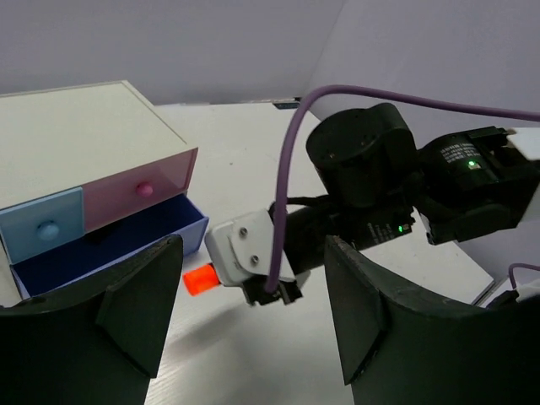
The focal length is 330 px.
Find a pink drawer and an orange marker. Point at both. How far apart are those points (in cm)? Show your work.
Pink drawer: at (113, 197), depth ≈ 37.5 cm
Orange marker: at (199, 280), depth ≈ 35.0 cm
Difference across the image ≈ 13.5 cm
Depth difference = 37.5 - 35.0 = 2.5 cm
Distance = √(difference across the image² + depth difference²) = √(13.5² + 2.5²) = 13.7 cm
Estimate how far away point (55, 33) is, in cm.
57.4
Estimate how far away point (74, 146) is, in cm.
36.2
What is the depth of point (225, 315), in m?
0.455
